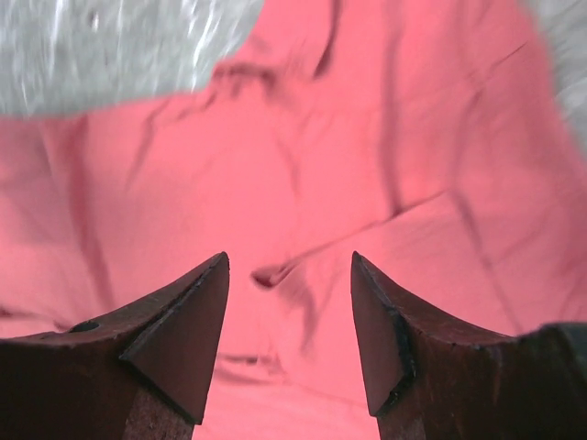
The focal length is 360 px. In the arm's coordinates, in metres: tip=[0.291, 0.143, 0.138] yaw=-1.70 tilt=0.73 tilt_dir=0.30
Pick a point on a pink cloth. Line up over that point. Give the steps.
Pink cloth: at (388, 130)
Where the gripper would land: (355, 207)
Gap right in the image ≈ 0.021 m
Gap up in the image ≈ 0.055 m
Image right, in the arm's axes = (cos(yaw), sin(yaw)) = (cos(-1.70), sin(-1.70)) = (-0.129, -0.992)
Image up, in the arm's axes = (-sin(yaw), cos(yaw)) = (0.992, -0.129)
Move = gap right * image right + gap up * image up = 0.021 * (-0.129, -0.992) + 0.055 * (0.992, -0.129) = (0.052, -0.028) m
New position = tip + move = (0.291, 0.143) + (0.052, -0.028) = (0.343, 0.115) m
Distance to move = sqrt(0.052^2 + (-0.028)^2) = 0.059 m
Already lined up (within 0.02 m)? 0.059 >= 0.02, so no
